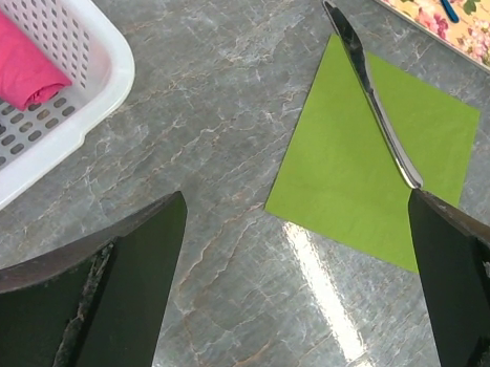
The horizontal offset in the image from the tool tip to the silver utensil at [352, 43] is 2.3 inches right.
To be level with the silver utensil at [352, 43], the gripper must still advance 11.4 inches.
